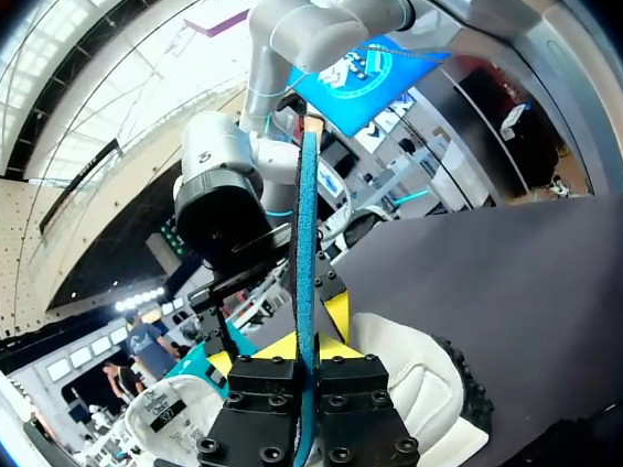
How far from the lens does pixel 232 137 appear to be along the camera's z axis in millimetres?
265

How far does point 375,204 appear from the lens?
2063 millimetres

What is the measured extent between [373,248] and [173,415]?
27.47 inches

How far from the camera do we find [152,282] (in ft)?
17.483

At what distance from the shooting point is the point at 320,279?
0.579ft

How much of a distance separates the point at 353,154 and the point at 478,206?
13.296 feet

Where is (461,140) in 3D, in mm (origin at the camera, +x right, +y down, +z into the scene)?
(1139, -724, 1409)

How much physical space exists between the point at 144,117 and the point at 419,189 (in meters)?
6.231

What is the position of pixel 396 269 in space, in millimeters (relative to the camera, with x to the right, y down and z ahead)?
(174, 72, 451)

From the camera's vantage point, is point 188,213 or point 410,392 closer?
point 410,392

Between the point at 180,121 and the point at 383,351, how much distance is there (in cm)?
579.9

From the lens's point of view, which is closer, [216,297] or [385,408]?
[385,408]

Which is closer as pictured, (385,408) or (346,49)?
(385,408)

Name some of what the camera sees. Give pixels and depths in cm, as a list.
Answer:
- insole (307,228): 8.4 cm
- shoe (428,389): 8.7 cm

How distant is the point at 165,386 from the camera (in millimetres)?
116

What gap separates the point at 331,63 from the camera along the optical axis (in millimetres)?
327

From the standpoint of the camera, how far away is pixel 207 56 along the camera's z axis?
3408 mm

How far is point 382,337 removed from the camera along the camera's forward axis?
10.6cm
